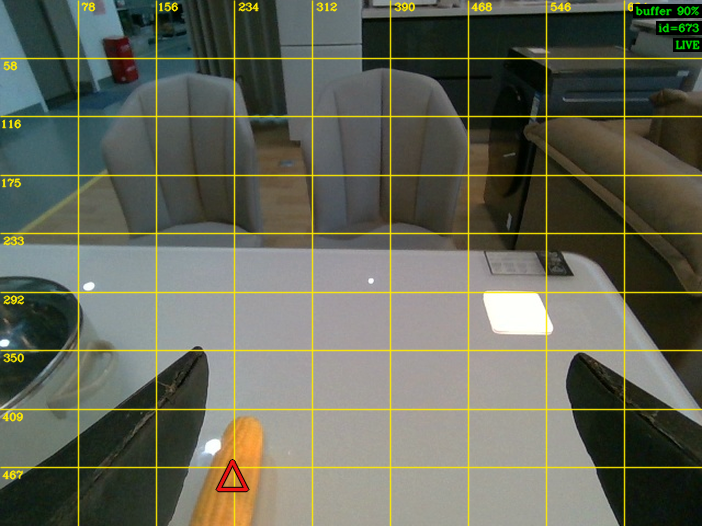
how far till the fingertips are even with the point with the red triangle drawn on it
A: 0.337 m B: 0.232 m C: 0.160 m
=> C
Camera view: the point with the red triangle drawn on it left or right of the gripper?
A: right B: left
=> B
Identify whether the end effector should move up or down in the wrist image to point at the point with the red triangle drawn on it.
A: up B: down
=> B
